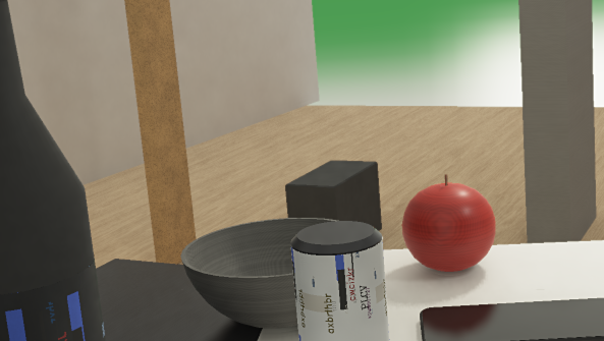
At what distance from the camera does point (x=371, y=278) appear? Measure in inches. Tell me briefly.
Roughly 21.2 in from the viewpoint.
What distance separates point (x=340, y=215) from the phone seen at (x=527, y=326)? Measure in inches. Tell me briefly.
Close to 86.8 in.
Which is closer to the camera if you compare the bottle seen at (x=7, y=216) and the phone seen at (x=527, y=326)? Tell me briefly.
It's the bottle.
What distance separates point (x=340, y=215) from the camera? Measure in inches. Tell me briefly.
That's 114.6 in.
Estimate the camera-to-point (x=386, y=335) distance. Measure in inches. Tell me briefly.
I'd say 21.9 in.
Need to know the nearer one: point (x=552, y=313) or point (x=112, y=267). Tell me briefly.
That's point (x=552, y=313).
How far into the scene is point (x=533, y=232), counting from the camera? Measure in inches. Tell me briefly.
Its depth is about 111.3 in.
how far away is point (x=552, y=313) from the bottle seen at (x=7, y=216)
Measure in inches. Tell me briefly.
Best guess: 17.3 in.
